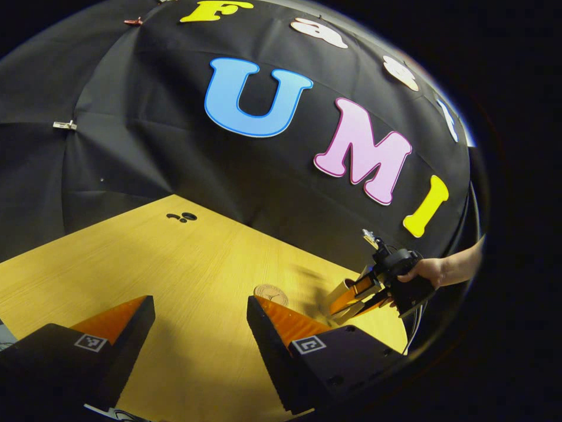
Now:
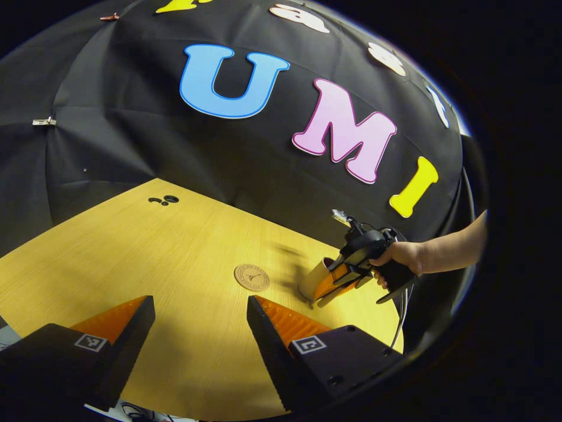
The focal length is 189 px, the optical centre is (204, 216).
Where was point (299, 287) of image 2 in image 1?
[319, 308]
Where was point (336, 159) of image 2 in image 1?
[355, 180]
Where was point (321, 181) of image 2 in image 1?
[339, 203]
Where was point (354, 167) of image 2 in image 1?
[371, 189]
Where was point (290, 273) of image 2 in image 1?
[310, 295]
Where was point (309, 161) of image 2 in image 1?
[329, 183]
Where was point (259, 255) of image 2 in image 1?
[278, 277]
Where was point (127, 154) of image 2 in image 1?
[146, 168]
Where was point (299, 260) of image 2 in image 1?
[319, 283]
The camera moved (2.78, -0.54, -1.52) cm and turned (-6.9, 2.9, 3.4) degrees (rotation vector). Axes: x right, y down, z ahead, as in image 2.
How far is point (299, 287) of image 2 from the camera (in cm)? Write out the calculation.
Match in image 1: (319, 308)
Lens distortion: too large to triangulate
Estimated depth ≈ 39.8 cm
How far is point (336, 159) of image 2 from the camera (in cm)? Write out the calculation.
Match in image 1: (355, 180)
Lens distortion: too large to triangulate
Estimated depth ≈ 48.3 cm
